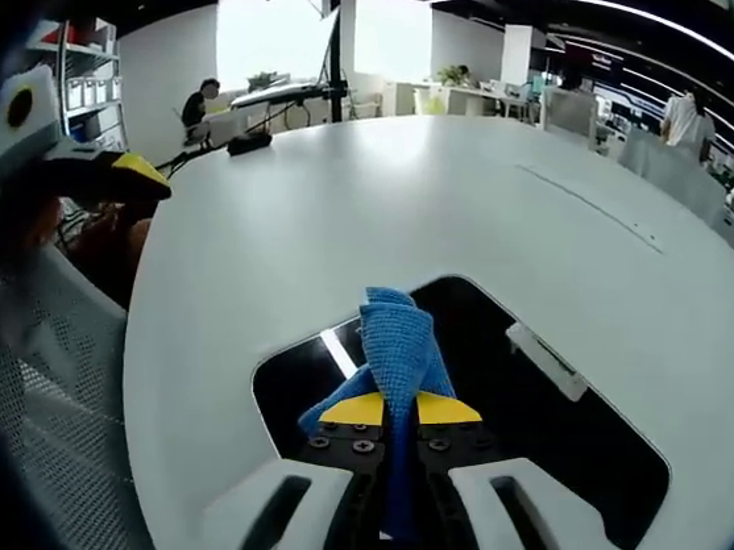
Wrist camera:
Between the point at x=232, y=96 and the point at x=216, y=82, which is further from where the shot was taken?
The farther one is the point at x=216, y=82.

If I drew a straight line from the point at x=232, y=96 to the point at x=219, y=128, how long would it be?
Just about 1.1 ft.

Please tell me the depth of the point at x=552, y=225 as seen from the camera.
Maybe 0.8 ft.

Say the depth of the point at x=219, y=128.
About 7.0 ft.

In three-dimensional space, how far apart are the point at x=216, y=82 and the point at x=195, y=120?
roughly 2.2 ft

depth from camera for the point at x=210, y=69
Somewhere near 8.6 ft.

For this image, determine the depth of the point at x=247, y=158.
About 1.5 ft from the camera.

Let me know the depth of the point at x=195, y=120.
7.8 ft, roughly.

